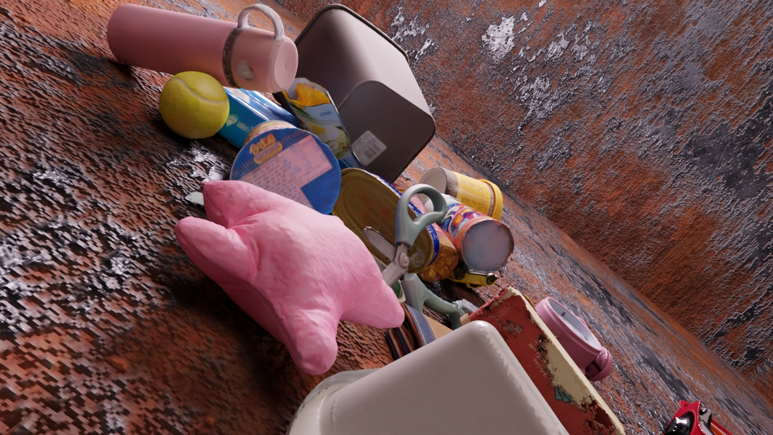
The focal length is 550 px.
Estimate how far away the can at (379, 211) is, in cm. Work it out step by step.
Edges: (341, 171), (431, 262)
Physical span across the view ~ 14.9 cm
Span in pixels = sqrt((431 - 341)**2 + (262 - 171)**2) = 128 px
Distance = focal length * physical span / span in pixels = 550 * 14.9 / 128 = 64.0 cm
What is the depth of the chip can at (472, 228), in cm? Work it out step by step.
Edges: (440, 222), (509, 258)
Physical span across the view ~ 10.8 cm
Span in pixels = sqrt((509 - 440)**2 + (258 - 222)**2) = 78 px
Distance = focal length * physical span / span in pixels = 550 * 10.8 / 78 = 76.2 cm
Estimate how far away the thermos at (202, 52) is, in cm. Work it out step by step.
Edges: (109, 47), (296, 47)
Physical span across the view ~ 19.2 cm
Span in pixels = 296 - 109 = 187 px
Distance = focal length * physical span / span in pixels = 550 * 19.2 / 187 = 56.5 cm
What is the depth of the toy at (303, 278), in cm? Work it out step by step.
Edges: (227, 181), (374, 327)
Physical span across the view ~ 15.3 cm
Span in pixels = sqrt((374 - 227)**2 + (327 - 181)**2) = 207 px
Distance = focal length * physical span / span in pixels = 550 * 15.3 / 207 = 40.7 cm
